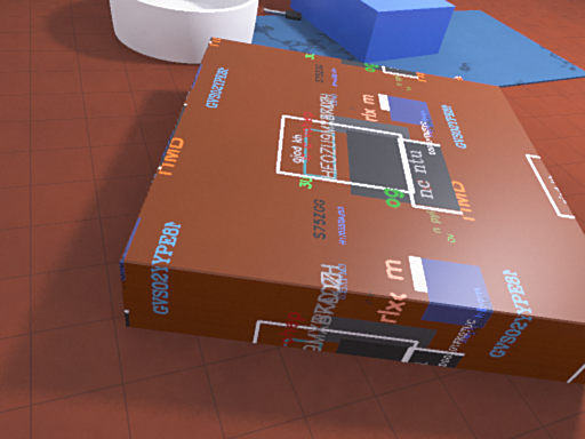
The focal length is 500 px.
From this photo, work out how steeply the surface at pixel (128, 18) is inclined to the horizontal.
87°.

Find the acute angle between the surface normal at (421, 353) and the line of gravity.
90°.

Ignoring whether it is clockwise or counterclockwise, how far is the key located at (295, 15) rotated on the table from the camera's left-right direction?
1°.

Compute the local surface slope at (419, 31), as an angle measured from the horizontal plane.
90°.

